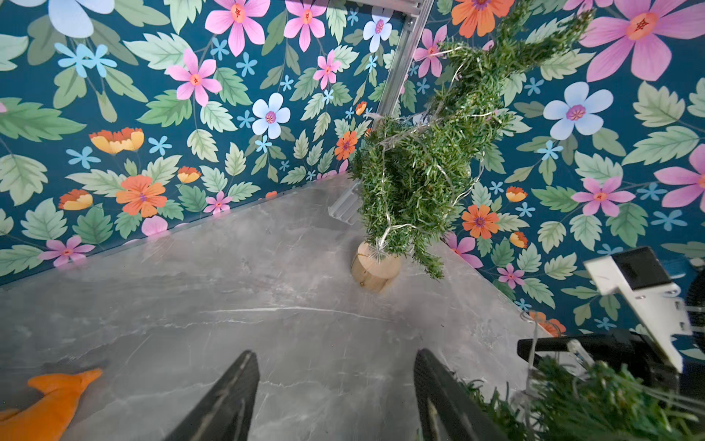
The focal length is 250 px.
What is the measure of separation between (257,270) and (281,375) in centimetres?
18.1

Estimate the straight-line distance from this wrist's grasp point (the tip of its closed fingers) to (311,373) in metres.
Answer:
0.33

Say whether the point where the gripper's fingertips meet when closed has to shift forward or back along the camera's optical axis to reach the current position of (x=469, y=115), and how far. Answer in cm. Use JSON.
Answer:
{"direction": "forward", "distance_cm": 18.7}

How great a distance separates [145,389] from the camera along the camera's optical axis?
0.32 metres

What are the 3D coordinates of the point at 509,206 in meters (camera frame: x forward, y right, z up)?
(0.578, 0.396, 0.035)

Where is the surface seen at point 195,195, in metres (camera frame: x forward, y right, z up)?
(0.512, -0.300, 0.052)

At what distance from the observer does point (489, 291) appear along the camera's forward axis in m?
0.58

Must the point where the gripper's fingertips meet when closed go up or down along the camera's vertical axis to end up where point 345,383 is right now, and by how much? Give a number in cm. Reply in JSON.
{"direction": "down", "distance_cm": 18.3}

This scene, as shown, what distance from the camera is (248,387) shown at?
0.07 metres

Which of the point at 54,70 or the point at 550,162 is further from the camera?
the point at 550,162

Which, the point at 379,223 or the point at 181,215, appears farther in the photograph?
the point at 181,215

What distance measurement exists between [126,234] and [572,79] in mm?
851

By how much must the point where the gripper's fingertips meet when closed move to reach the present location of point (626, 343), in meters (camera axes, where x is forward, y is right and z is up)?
(0.123, 0.253, -0.049)

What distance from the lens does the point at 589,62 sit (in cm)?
41.1

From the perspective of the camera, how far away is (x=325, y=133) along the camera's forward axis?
2.107 feet

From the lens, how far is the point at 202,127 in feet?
1.46

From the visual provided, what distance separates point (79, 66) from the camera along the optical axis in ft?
1.01

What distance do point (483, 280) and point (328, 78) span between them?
0.57m

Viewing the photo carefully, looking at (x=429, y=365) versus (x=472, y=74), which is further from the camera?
(x=472, y=74)

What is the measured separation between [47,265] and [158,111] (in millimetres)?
297

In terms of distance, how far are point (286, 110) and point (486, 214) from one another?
533 mm

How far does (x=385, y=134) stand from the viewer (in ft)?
1.08

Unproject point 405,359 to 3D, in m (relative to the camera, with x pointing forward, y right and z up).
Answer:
(0.428, 0.113, -0.222)

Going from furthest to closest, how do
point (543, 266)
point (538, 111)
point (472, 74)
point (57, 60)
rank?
1. point (543, 266)
2. point (538, 111)
3. point (57, 60)
4. point (472, 74)

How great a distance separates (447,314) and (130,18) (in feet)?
2.21

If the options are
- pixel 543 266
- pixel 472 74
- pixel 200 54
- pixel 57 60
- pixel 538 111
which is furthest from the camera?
pixel 543 266

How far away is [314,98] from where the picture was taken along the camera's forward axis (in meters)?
0.55
